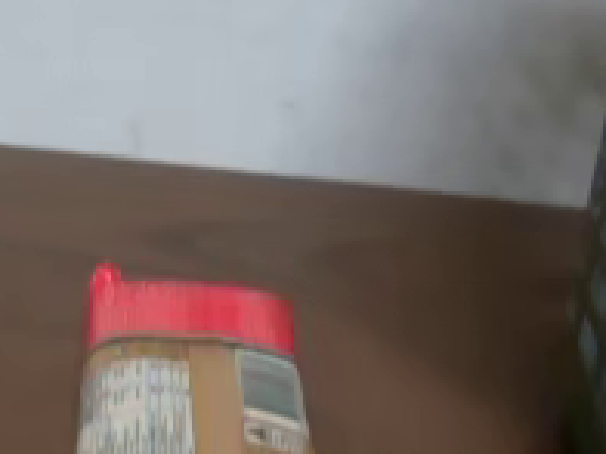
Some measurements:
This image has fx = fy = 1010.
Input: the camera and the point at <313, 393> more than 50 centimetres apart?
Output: No
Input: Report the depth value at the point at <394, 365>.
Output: 46.0 centimetres
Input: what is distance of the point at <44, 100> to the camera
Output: 60.6 centimetres
